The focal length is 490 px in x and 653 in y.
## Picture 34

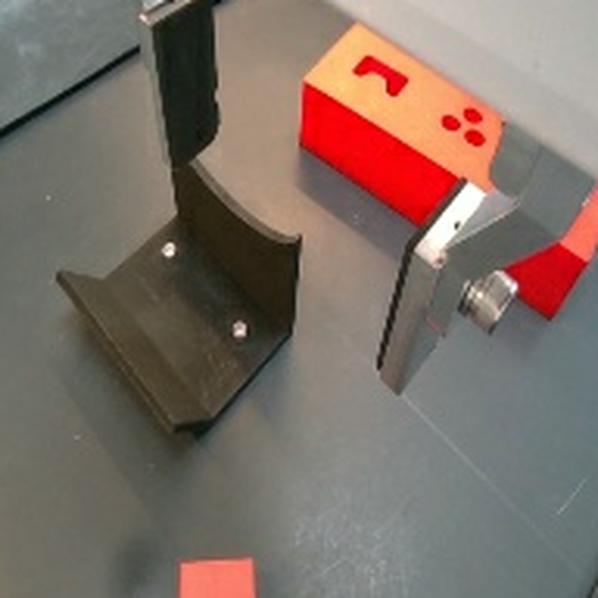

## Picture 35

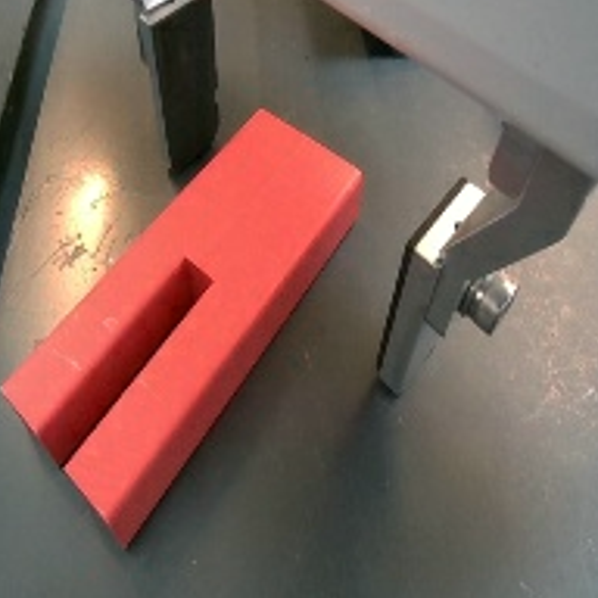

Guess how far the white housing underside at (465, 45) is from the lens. ~6.6 centimeters
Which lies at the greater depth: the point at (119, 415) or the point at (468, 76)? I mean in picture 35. The point at (119, 415)
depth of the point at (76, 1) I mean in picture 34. ~44.9 centimeters
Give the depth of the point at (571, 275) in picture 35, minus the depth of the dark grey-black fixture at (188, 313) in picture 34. -18.6 centimeters
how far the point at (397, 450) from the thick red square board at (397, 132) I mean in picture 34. ~17.8 centimeters
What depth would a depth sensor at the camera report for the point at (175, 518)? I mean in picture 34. ~27.8 centimeters
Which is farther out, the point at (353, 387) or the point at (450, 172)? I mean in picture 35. The point at (450, 172)
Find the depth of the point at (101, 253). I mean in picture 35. ~15.0 centimeters
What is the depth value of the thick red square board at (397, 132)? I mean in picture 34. ~37.5 centimeters
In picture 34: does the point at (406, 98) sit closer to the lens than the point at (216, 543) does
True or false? False
